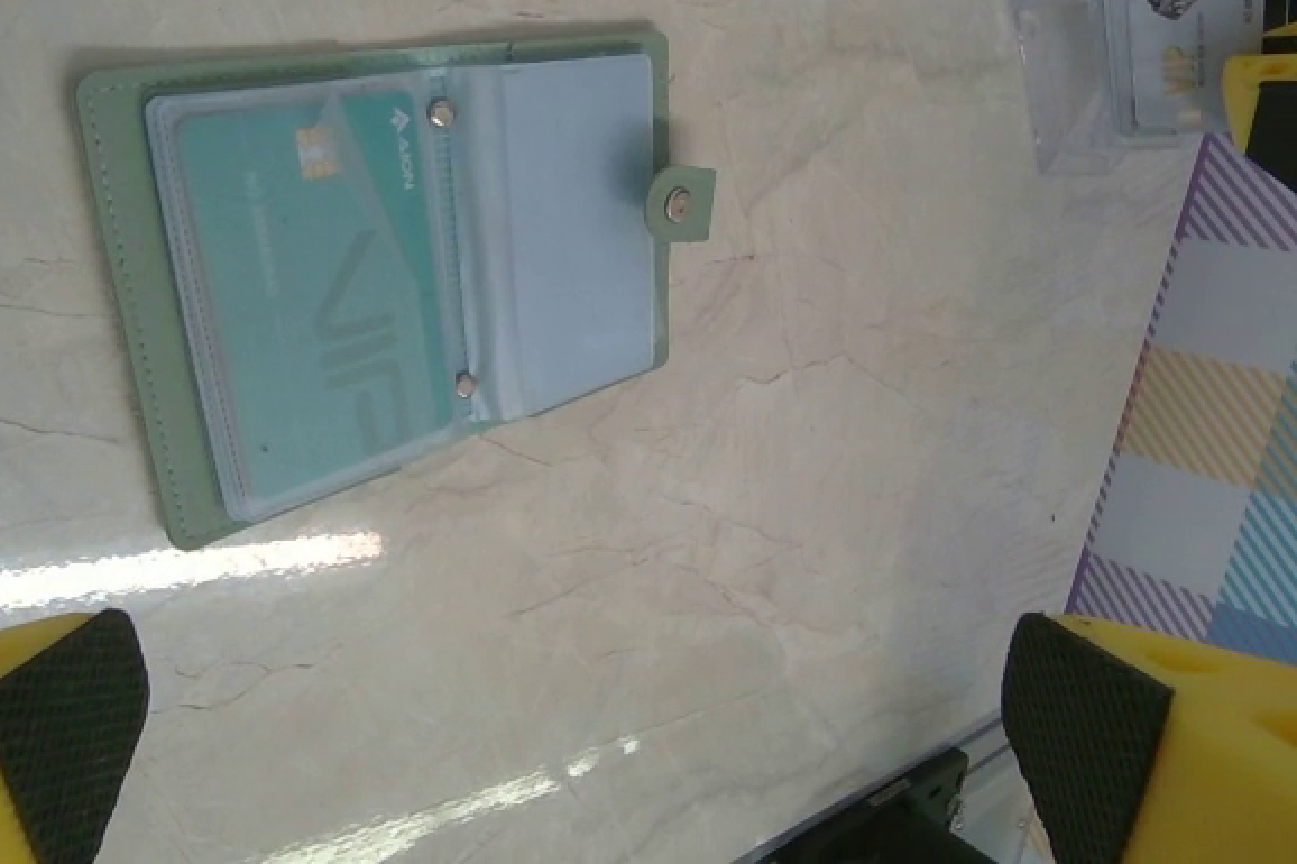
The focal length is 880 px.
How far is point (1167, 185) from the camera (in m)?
0.588
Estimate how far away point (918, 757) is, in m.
0.540
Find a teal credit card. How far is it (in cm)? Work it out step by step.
Position in the image: (317, 319)
Edge pixels: (286, 88), (335, 487)
Size in the image = √((335 - 286)² + (487 - 88)²) = 402 px
True size ≈ 9.3 cm
Depth = focal length · true size / size in the image = 880 · 9.3 / 402 = 20.4 cm
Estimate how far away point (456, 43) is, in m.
0.217
